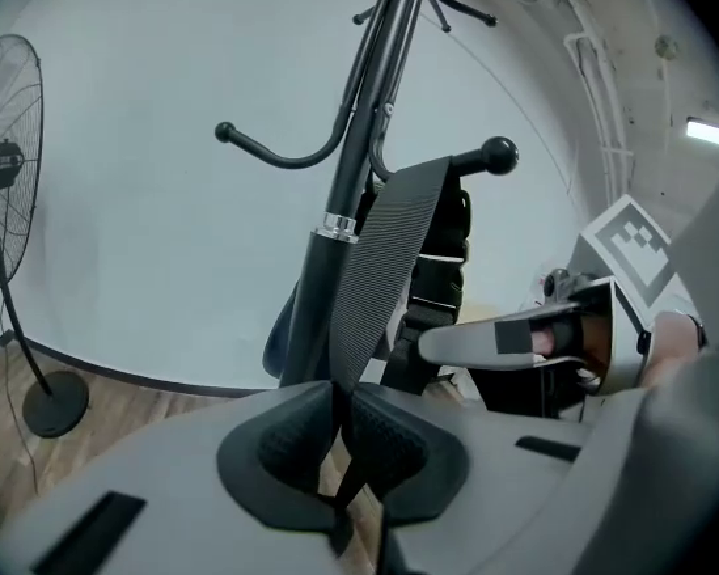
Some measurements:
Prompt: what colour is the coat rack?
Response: black

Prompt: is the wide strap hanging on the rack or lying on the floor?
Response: It's hanging from the rack.

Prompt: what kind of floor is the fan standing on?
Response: wood-look floor

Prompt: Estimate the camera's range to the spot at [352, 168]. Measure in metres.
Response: 0.163

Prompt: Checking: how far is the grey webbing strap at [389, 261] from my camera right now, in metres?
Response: 0.108

